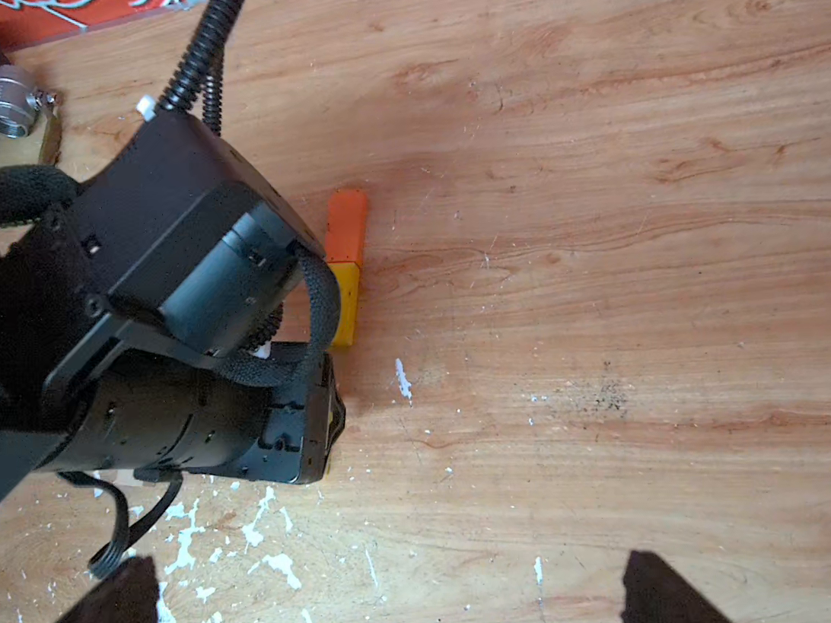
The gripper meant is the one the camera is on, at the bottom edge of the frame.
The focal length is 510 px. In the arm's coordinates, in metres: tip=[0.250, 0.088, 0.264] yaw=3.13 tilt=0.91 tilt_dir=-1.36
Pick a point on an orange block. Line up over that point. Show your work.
Orange block: at (347, 226)
Where the gripper would land: (504, 548)
Error right in the picture ≈ -0.107 m
Error up in the picture ≈ 0.218 m
Picture right, in the arm's axes = (cos(yaw), sin(yaw)) = (cos(3.13), sin(3.13)) = (-1.000, 0.012)
Picture up, in the arm's axes = (-sin(yaw), cos(yaw)) = (-0.012, -1.000)
Move = error right × picture right + error up × picture up = -0.107 × (-1.000, 0.012) + 0.218 × (-0.012, -1.000) = (0.104, -0.219) m
Target = tip + move = (0.250, 0.088) + (0.104, -0.219) = (0.354, -0.131) m
Distance to move = √(0.104² + (-0.219)²) = 0.242 m
Lined up before the move (within 0.02 m)? 0.242 ≥ 0.02, so no
